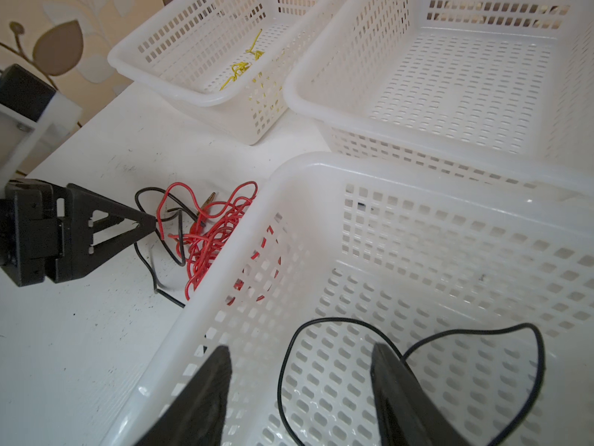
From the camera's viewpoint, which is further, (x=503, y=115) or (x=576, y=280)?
(x=503, y=115)

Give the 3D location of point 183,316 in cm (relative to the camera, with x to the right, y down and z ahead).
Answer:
(-6.6, 5.1, 14.8)

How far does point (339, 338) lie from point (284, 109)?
0.954ft

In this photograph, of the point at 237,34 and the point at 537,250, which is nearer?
the point at 537,250

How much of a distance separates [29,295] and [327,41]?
1.502 ft

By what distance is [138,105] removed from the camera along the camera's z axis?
47.7 centimetres

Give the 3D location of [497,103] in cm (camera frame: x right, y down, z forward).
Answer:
(24.0, -13.4, 29.1)

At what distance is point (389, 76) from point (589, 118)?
220 millimetres

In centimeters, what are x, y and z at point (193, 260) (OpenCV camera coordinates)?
(-11.4, 3.8, 28.0)

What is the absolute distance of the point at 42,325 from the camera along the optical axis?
0.299m

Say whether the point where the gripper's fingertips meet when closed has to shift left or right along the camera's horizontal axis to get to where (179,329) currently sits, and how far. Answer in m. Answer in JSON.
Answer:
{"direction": "left", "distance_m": 0.067}

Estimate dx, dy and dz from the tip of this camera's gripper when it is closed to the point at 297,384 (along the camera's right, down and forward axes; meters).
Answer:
(0.000, 0.076, 0.113)

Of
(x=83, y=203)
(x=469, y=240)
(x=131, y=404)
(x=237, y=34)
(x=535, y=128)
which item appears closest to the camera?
(x=131, y=404)

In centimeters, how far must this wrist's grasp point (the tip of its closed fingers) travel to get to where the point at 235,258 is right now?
8.1

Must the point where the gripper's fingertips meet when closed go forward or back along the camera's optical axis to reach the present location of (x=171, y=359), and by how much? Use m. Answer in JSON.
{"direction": "forward", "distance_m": 0.045}

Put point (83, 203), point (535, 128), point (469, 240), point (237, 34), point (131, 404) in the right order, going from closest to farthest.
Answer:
point (131, 404), point (469, 240), point (83, 203), point (535, 128), point (237, 34)

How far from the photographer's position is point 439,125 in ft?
0.973

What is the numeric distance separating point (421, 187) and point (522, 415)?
0.163 m

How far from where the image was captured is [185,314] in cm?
14.8

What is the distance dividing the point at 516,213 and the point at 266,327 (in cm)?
17.9

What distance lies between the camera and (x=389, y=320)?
0.214 meters

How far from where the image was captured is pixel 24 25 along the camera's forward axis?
0.429 metres

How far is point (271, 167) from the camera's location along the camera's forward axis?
0.332 meters

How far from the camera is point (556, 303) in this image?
0.157 metres

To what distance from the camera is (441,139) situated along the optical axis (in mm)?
166

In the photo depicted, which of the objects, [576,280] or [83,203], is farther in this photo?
[83,203]

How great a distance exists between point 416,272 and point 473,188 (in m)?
0.083
